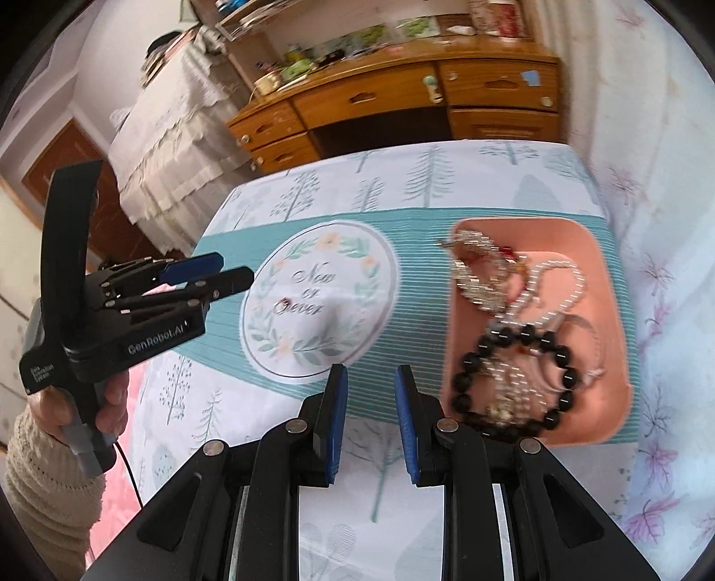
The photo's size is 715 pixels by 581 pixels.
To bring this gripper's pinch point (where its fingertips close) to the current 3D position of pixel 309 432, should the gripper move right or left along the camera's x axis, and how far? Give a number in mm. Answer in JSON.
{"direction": "left", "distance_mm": 19}

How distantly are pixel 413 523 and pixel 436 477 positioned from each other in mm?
147

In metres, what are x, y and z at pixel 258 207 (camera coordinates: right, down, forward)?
(-0.196, -0.179, 0.438)

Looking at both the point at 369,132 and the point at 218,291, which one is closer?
the point at 218,291

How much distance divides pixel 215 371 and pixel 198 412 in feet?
0.20

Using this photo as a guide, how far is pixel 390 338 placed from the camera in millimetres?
237

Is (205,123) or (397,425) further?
(205,123)

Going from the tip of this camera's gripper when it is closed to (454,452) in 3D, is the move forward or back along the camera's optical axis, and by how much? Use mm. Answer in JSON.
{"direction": "back", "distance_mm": 63}

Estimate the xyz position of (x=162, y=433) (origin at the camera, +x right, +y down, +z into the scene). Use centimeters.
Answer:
(-29.8, 18.2, 28.1)

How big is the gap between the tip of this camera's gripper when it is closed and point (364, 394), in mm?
99

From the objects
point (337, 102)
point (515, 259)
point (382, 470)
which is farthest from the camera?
point (337, 102)

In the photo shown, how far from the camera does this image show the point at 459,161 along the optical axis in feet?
1.04

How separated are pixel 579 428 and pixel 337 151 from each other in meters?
1.05

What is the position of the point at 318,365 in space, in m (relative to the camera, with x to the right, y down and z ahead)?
(-0.047, 0.054, 0.250)

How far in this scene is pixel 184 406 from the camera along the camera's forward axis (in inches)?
11.34

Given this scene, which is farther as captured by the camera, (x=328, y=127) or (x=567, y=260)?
(x=328, y=127)

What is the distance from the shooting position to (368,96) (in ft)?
2.17

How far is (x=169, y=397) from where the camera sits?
308mm

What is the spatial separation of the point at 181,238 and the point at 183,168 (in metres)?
0.75

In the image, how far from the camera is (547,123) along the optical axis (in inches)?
21.01

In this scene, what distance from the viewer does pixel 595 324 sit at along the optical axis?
0.17 meters

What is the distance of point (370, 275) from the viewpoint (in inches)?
10.95

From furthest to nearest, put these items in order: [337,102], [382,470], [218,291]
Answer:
[337,102], [382,470], [218,291]

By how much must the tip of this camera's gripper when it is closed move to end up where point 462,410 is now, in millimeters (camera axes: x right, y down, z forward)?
(66, 37, 48)

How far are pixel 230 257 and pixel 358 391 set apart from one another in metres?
0.31

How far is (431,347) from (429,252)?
9.9 cm

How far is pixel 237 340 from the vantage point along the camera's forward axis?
11.97 inches
